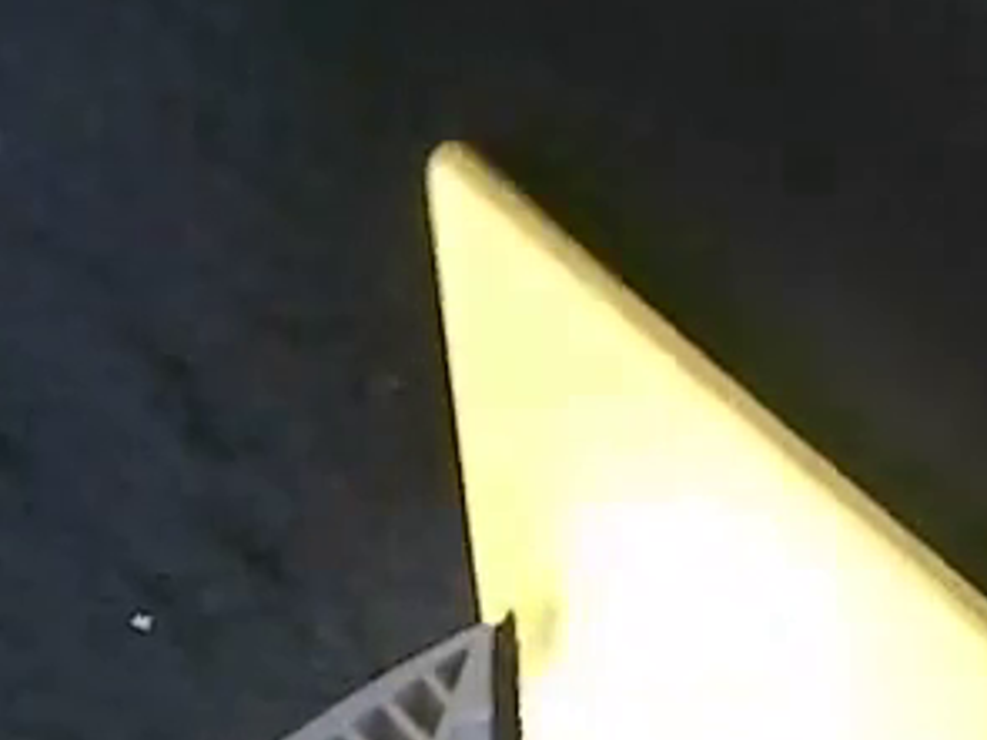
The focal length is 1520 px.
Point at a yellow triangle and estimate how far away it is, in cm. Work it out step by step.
Pixel: (774, 704)
Edge pixels: (518, 659), (986, 600)
Span in pixels = sqrt((986 - 518)^2 + (659 - 600)^2) = 472 px
True span ≈ 3.7 cm
Distance from the camera = focal length * true span / span in pixels = 1520 * 3.7 / 472 = 11.9 cm
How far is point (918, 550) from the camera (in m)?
0.12
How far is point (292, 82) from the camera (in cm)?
12.0
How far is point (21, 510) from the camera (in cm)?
13.5
